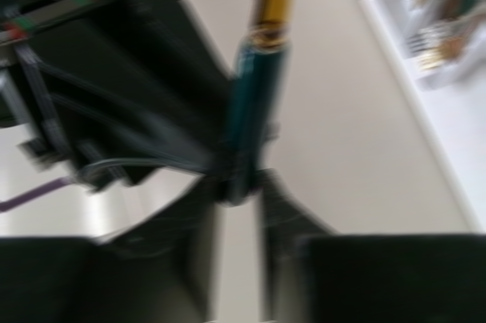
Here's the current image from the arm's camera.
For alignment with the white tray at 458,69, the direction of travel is right.
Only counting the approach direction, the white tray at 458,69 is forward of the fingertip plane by 22 centimetres.
